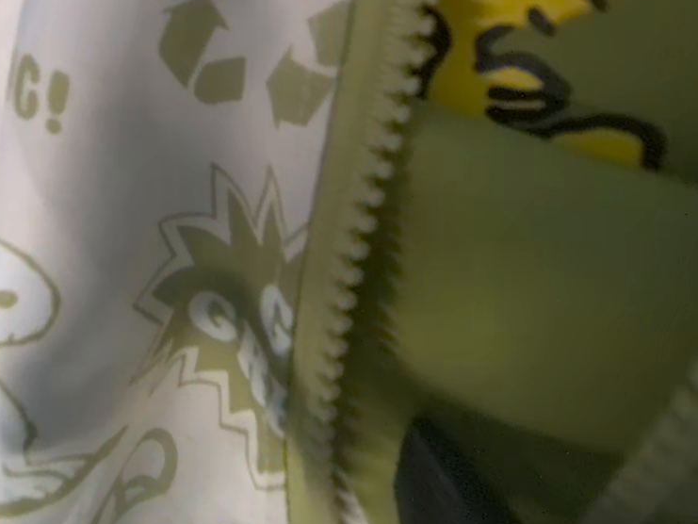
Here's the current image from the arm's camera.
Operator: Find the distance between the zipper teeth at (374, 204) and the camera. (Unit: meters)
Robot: 0.091 m or so.
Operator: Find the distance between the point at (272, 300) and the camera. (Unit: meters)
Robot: 0.103 m or so.
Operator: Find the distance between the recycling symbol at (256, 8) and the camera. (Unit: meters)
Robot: 0.078 m or so.
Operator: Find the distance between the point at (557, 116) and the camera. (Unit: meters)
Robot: 0.083 m or so.
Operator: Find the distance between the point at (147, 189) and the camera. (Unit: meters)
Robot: 0.089 m or so.
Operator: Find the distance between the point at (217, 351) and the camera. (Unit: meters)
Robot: 0.120 m or so.
